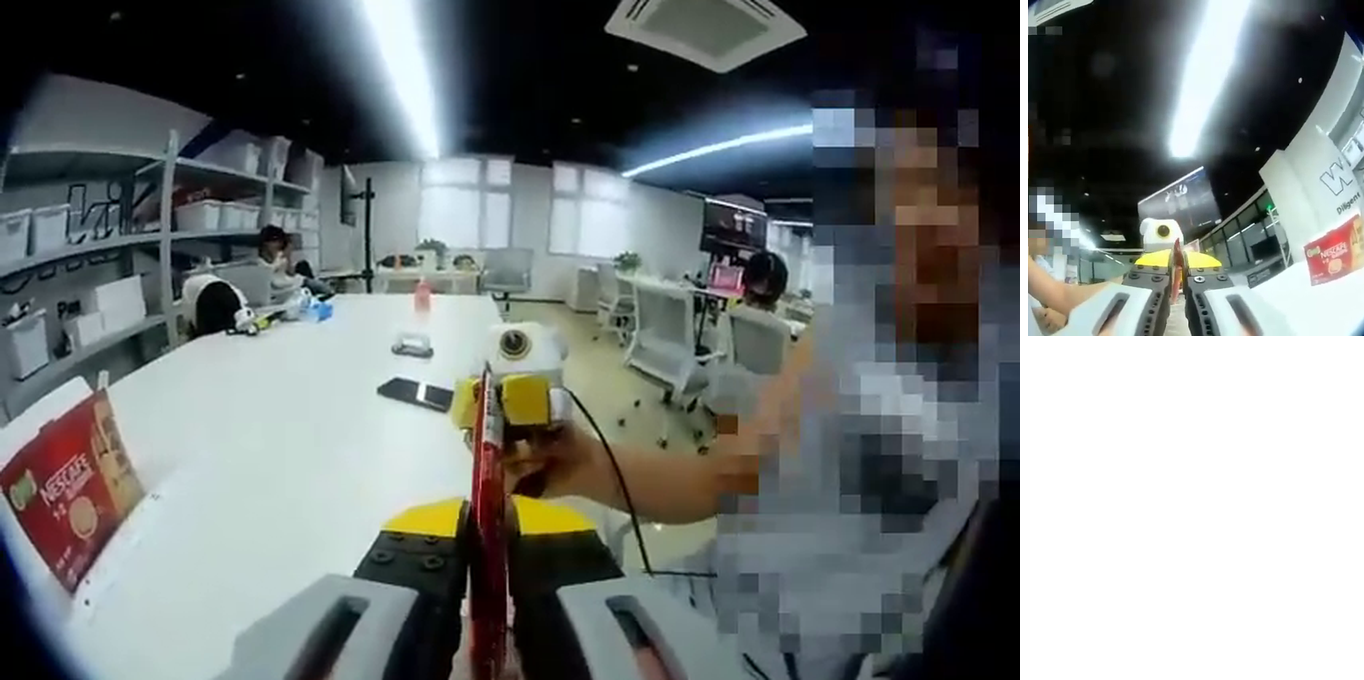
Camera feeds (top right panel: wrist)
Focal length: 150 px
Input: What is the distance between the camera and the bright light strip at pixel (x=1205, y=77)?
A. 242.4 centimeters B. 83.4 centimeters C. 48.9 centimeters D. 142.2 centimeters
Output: D
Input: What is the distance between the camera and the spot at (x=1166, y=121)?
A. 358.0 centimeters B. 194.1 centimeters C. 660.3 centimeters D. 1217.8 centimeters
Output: B
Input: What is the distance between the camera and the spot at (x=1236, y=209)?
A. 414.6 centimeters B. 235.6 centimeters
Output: A
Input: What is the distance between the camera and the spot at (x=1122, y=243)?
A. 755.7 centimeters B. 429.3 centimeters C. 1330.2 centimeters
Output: B
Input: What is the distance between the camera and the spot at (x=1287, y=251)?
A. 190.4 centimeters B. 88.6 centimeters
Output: A
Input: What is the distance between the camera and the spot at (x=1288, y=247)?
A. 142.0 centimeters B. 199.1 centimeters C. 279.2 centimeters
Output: B
